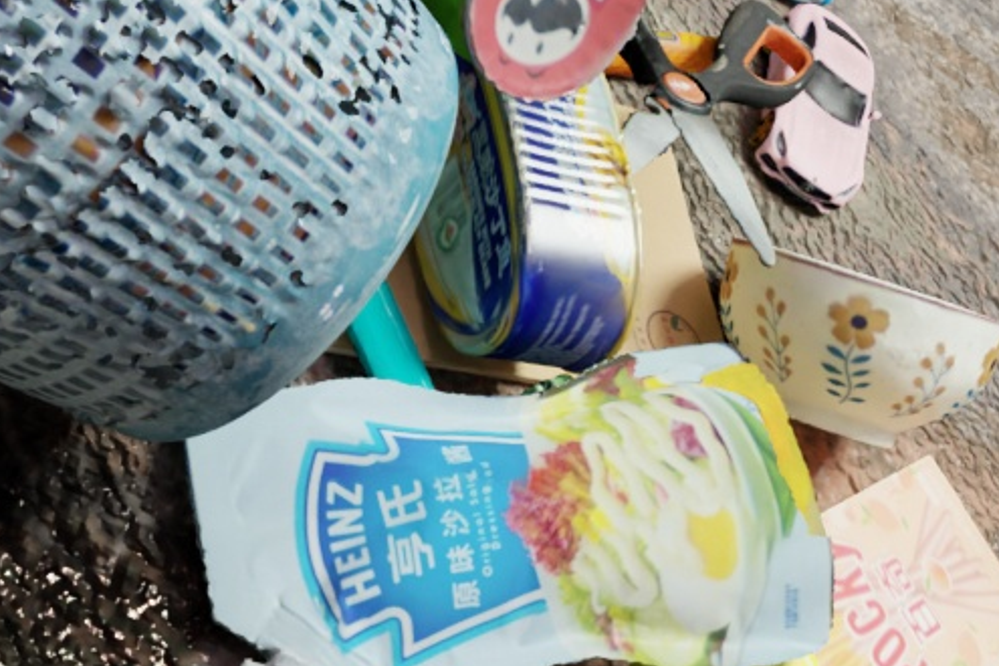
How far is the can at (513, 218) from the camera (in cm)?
65.8
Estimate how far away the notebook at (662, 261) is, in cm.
70.7
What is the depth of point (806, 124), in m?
0.85
